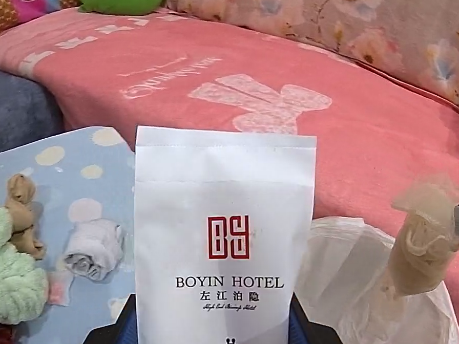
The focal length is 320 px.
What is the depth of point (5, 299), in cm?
22.3
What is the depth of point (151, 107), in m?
0.506
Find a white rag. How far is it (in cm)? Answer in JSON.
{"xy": [94, 252], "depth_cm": 29.4}
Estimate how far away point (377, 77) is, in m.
0.779
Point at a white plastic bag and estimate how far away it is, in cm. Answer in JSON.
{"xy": [222, 201], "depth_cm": 11.0}
